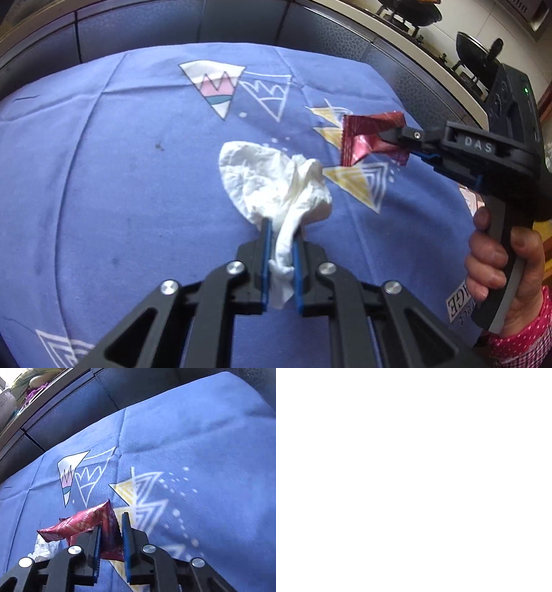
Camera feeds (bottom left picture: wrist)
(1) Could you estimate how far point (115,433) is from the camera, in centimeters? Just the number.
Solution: 26.1
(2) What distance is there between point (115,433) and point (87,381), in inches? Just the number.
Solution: 18.0
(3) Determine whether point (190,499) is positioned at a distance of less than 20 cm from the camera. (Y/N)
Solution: Y
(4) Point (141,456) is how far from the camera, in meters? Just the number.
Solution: 0.206
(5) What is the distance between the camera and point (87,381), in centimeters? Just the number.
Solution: 54.1
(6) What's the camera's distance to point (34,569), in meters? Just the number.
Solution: 0.055
